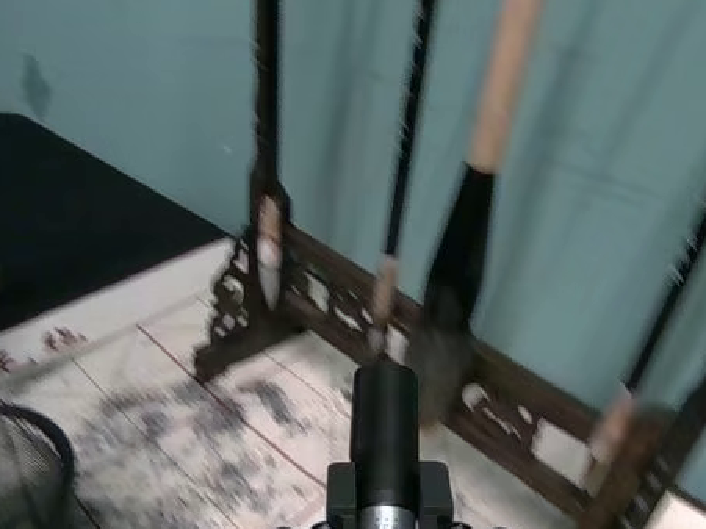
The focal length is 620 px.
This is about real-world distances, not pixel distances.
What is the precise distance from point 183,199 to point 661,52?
422 mm

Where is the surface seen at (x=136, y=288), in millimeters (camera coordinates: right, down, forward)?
(-164, 19, 468)

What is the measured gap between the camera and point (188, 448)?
34.7 cm

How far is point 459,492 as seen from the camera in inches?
13.27

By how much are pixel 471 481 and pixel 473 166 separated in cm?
19.9

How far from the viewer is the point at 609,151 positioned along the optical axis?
324 mm

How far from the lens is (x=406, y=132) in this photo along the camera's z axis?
0.256 meters

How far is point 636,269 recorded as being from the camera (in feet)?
1.101

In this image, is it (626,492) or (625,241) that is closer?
(626,492)

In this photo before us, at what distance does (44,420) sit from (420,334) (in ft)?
0.516

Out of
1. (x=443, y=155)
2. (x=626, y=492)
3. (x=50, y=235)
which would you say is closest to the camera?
(x=626, y=492)

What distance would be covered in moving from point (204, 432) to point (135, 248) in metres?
0.214

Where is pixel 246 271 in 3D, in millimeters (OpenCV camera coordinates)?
(-64, 4, 375)

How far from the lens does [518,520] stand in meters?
0.325

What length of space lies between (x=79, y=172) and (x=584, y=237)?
493mm

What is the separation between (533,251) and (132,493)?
0.868ft

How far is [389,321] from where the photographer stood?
309mm

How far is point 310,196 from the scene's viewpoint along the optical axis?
18.82 inches

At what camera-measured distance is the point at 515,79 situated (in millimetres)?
211

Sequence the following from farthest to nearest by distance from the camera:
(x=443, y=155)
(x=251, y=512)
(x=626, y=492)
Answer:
1. (x=443, y=155)
2. (x=251, y=512)
3. (x=626, y=492)

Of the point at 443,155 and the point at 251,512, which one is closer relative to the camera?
the point at 251,512

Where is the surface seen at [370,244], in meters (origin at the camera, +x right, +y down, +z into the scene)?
(0.013, -0.014, 0.460)
